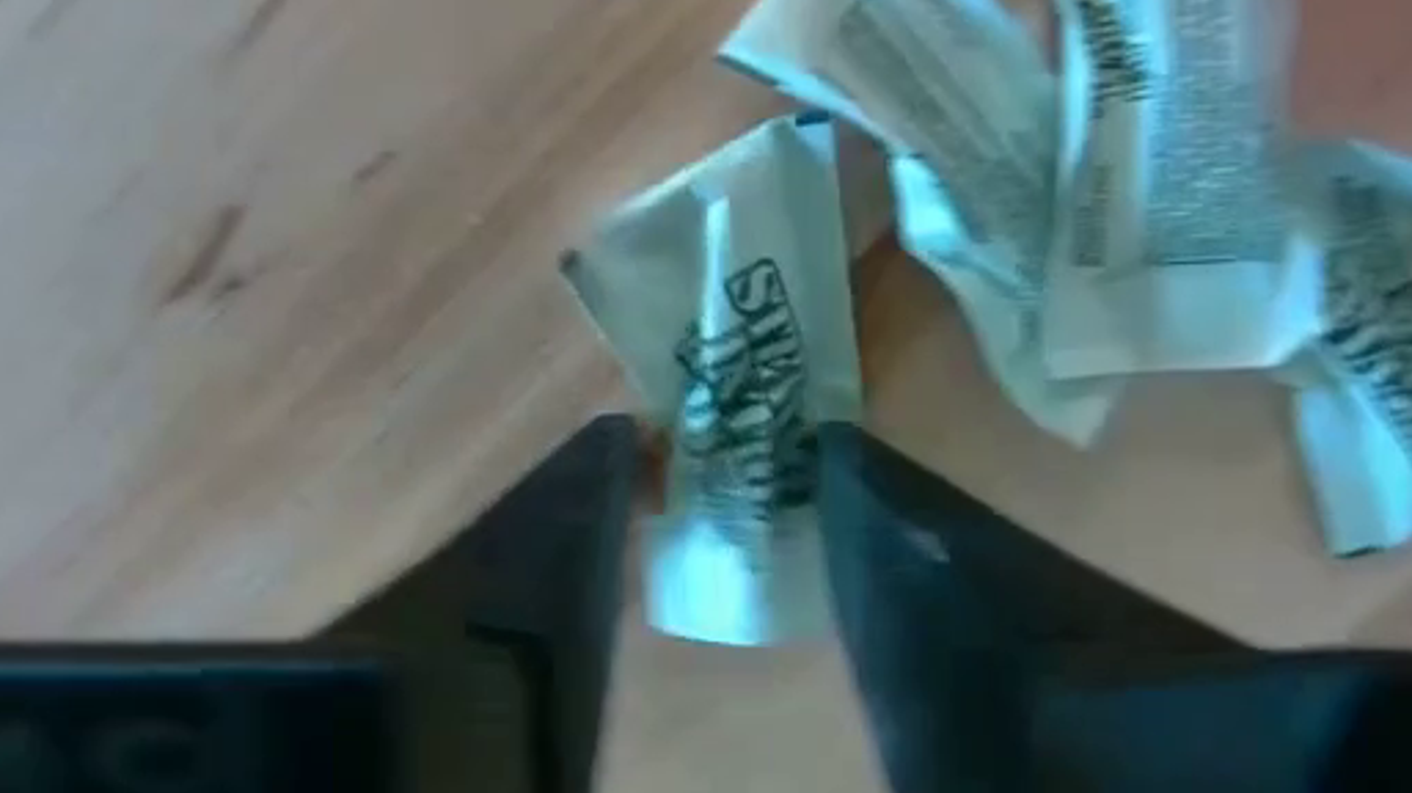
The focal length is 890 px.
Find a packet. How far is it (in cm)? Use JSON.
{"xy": [706, 276], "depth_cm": 8.6}
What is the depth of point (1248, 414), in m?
0.094
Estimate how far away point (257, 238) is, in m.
0.087
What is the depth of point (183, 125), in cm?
8.4
